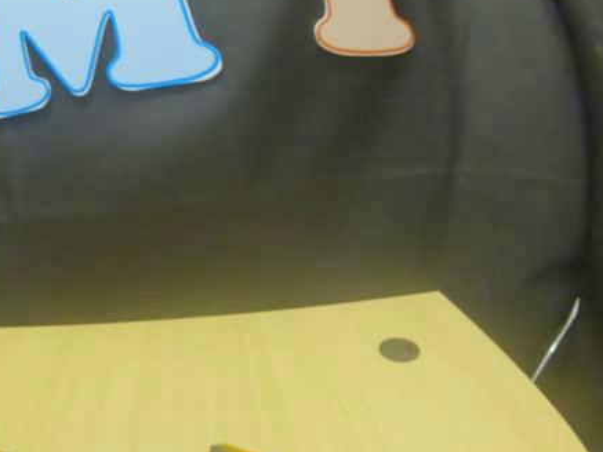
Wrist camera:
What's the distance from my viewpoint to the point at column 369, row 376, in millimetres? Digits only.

482

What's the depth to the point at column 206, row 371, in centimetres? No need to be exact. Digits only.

49

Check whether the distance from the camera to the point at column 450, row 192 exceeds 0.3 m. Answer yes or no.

Yes.

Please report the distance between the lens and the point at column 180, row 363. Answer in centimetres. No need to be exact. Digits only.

50

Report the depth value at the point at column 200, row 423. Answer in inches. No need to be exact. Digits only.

15

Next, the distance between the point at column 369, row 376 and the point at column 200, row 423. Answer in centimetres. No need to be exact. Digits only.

20

